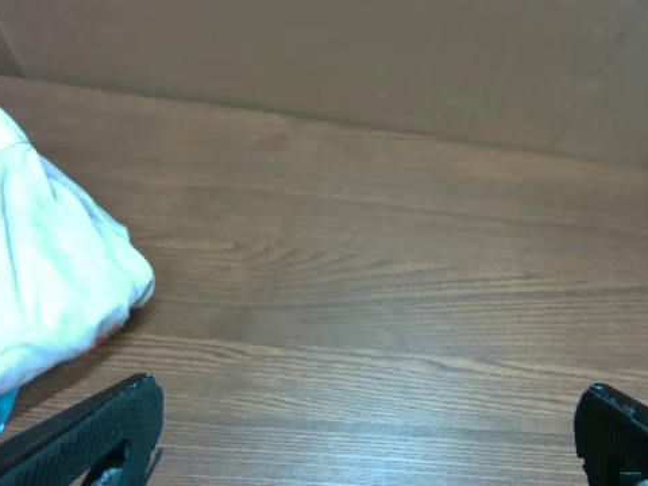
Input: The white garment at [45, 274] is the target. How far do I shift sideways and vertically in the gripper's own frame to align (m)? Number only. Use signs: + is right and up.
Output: -0.253, -0.097
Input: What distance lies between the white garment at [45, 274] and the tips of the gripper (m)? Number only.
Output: 0.348
